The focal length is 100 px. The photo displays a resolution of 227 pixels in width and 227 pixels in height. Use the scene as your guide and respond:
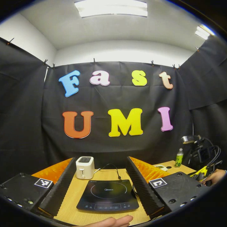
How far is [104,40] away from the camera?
6.150 ft

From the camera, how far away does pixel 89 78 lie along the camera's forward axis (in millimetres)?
1003

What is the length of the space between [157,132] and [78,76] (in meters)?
1.07

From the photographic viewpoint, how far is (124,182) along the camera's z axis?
498mm

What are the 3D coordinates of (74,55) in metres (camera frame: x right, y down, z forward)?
(-0.818, -1.483, 1.758)

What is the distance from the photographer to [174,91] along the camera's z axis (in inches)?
39.64

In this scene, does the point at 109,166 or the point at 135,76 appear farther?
the point at 135,76

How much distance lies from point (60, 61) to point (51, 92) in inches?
53.99

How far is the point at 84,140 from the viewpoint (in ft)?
2.90

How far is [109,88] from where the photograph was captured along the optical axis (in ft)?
3.27

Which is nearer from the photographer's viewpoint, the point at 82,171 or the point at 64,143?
the point at 82,171

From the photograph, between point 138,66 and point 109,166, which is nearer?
point 109,166

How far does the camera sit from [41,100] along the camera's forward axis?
0.91 m

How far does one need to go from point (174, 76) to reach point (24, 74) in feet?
5.69

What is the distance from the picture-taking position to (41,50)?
1249 mm

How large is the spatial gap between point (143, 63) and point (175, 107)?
2.322 ft

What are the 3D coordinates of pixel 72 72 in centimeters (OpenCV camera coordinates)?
(-45.6, -54.6, 100.0)
